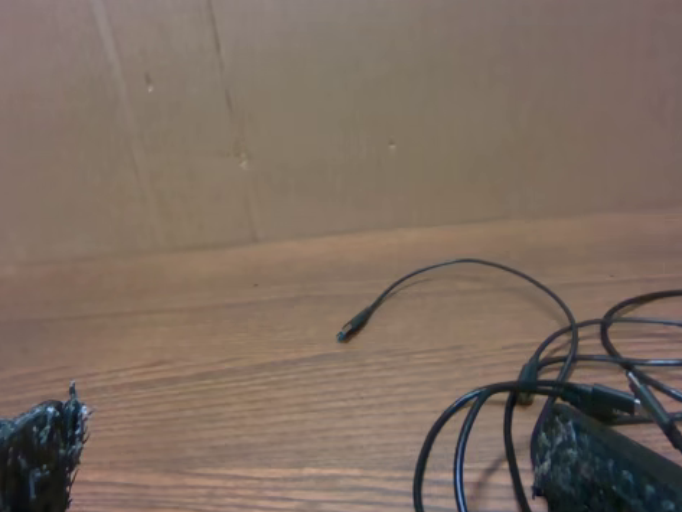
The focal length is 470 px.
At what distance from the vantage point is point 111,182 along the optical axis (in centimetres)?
62.4

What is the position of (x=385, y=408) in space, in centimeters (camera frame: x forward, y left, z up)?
(34.3, -3.2, -11.1)

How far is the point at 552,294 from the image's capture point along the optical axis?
0.430 metres

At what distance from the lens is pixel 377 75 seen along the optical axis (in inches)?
21.72

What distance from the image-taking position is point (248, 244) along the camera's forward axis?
2.125 feet

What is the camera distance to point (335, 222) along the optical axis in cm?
63.2

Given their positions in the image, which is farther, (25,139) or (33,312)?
(25,139)

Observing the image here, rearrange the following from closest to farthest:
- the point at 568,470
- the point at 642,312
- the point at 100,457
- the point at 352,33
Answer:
the point at 568,470 < the point at 100,457 < the point at 642,312 < the point at 352,33

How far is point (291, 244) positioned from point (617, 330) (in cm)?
38.3

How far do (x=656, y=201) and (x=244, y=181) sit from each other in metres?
0.520

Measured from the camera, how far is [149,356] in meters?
0.432

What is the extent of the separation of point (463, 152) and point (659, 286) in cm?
25.3

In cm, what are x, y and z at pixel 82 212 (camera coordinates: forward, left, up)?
(64.5, 36.9, 6.2)

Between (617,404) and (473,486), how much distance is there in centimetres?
10.7

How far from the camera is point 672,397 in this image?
32.5 centimetres

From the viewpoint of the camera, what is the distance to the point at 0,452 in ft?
0.222

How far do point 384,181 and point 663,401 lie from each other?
378mm

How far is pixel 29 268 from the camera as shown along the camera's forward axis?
2.185ft

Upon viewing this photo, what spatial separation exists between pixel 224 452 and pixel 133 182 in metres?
0.434

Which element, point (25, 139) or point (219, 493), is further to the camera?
point (25, 139)

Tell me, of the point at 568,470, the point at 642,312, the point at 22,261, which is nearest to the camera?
the point at 568,470

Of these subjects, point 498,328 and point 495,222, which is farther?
point 495,222

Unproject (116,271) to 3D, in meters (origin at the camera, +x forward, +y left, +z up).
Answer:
(0.617, 0.306, -0.021)
